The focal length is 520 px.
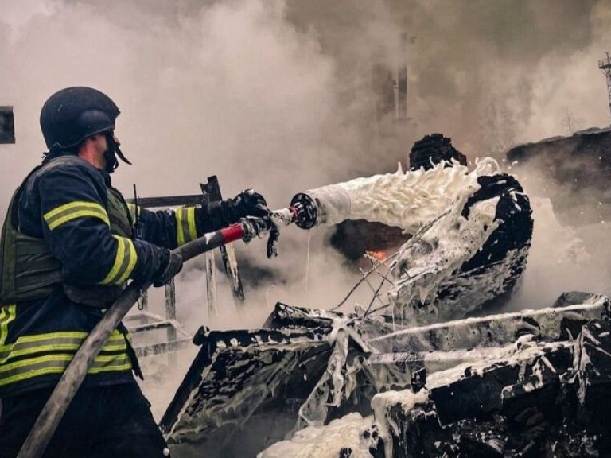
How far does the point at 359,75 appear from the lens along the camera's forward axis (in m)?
10.6

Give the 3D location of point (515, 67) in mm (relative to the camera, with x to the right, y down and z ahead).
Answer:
(4021, -3081, 10036)

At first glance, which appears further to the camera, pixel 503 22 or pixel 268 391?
pixel 503 22

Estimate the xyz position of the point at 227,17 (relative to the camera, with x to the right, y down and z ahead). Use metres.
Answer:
(-1.34, -3.62, 8.89)

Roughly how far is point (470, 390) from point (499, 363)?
7.7 inches

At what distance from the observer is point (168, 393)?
19.2 ft

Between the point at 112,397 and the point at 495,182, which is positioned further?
the point at 495,182

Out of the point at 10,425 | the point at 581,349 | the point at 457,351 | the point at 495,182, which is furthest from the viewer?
the point at 495,182

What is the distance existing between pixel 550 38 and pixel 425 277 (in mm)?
7671

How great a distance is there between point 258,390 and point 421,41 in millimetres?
8780

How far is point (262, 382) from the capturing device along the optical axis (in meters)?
2.92

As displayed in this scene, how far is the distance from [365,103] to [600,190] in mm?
4608

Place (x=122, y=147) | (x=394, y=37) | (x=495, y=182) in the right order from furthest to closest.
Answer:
1. (x=394, y=37)
2. (x=122, y=147)
3. (x=495, y=182)

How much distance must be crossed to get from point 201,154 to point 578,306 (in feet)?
23.9

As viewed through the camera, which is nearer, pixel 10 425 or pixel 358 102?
pixel 10 425

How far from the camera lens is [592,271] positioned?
510 centimetres

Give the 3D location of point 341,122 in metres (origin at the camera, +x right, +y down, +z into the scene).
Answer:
(0.74, -2.17, 10.67)

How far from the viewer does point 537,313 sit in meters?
2.84

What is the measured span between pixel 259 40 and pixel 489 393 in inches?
335

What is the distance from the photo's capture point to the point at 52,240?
179 cm

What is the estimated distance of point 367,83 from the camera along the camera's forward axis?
1067 cm

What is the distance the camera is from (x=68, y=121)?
2.15 meters

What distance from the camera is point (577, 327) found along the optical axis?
255 cm
